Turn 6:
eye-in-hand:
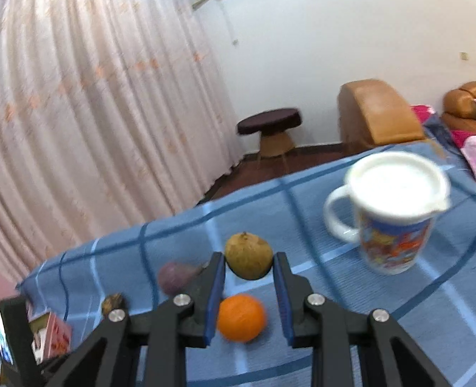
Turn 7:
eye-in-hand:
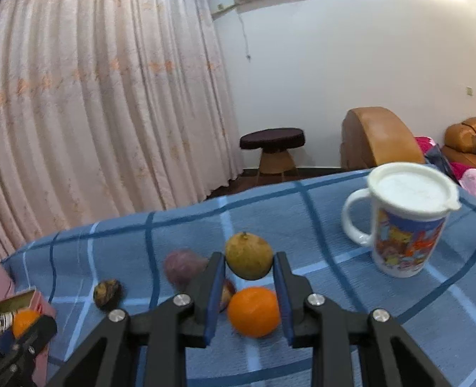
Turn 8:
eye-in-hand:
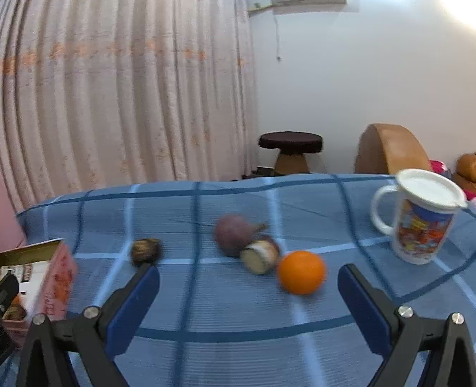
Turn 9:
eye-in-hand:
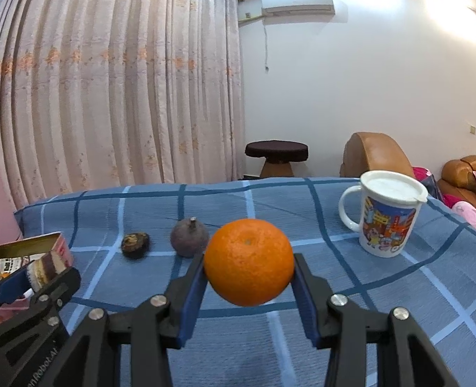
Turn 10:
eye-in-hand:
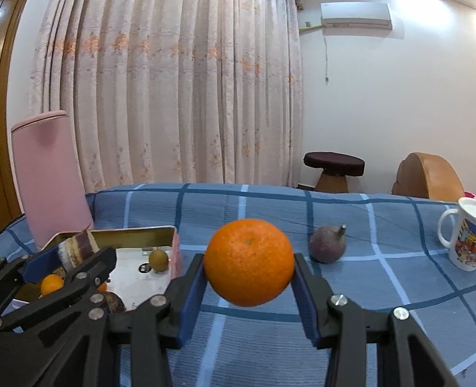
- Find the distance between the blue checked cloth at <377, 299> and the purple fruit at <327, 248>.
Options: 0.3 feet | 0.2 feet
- 0.3 feet
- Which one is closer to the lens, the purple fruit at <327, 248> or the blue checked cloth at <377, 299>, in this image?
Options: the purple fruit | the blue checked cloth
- the blue checked cloth
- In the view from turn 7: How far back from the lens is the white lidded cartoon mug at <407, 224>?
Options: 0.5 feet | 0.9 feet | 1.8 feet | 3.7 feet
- 0.5 feet
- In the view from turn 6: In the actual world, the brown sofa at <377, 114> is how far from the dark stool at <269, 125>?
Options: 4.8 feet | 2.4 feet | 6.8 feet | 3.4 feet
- 3.4 feet
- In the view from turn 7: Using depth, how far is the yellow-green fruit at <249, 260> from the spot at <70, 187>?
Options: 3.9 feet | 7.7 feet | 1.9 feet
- 3.9 feet
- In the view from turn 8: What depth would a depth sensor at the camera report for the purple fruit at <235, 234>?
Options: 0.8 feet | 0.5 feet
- 0.8 feet
